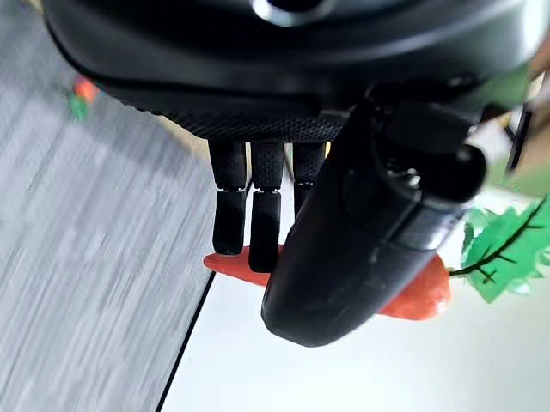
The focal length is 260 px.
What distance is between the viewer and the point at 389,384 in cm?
154.8

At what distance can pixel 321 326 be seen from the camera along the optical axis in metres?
0.084

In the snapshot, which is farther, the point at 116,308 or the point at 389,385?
the point at 389,385

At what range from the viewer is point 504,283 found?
12.9 cm

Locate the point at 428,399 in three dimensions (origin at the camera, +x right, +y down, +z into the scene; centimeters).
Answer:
(80.1, 104.6, 149.5)

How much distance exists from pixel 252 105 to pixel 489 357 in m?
1.988

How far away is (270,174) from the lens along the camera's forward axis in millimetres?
132

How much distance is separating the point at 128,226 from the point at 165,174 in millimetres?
269

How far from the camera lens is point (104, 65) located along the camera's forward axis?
0.046 metres

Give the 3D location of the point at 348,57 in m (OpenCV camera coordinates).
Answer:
(0.009, -0.025, 0.041)

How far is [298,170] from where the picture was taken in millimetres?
136

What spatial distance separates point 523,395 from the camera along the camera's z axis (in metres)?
1.428

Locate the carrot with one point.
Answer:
(413,297)

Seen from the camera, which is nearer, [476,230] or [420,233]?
[420,233]

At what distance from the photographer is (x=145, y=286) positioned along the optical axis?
1.281 metres

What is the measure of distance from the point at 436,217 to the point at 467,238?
0.373 ft

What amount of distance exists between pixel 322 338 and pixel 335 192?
0.056 meters

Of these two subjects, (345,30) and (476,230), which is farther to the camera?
(476,230)
